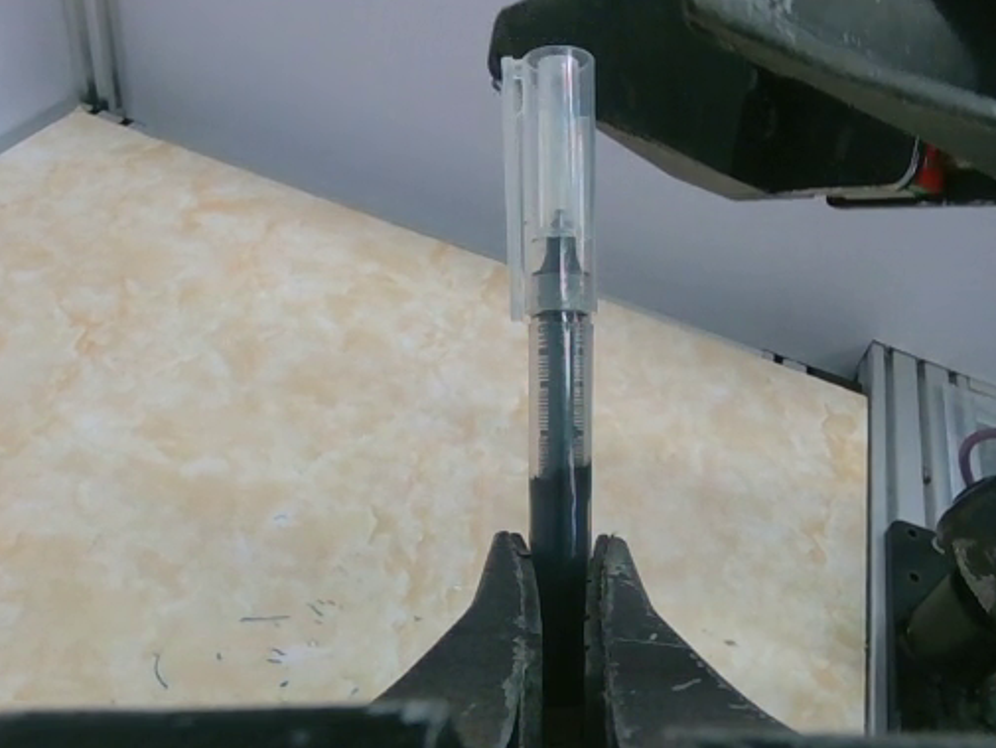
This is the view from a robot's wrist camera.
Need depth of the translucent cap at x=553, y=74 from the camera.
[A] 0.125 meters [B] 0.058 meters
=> A
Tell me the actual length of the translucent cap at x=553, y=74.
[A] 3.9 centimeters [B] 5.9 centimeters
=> A
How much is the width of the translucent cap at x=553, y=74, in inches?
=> 0.5 inches.
